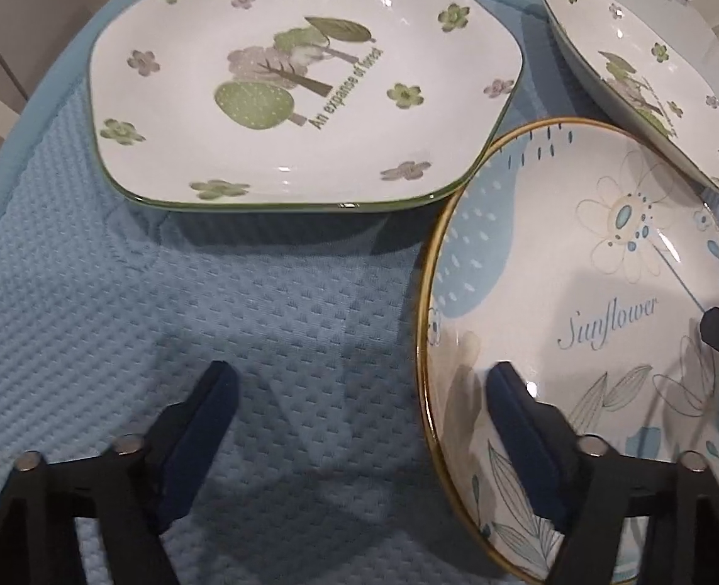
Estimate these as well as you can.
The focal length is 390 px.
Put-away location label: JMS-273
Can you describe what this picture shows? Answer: Three white dishes decorated with plants and flowers sit on a textured blue cloth surface, with dark gripper fingers reaching in from the bottom.
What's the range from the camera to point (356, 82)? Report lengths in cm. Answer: approximately 14.7 centimeters
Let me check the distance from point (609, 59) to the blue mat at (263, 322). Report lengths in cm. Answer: approximately 26.9 centimeters
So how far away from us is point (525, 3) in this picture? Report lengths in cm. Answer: approximately 18.5 centimeters
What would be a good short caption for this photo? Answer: Patterned dishes on blue fabric
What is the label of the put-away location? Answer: JMS-273
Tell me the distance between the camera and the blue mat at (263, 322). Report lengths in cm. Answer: approximately 12.2 centimeters
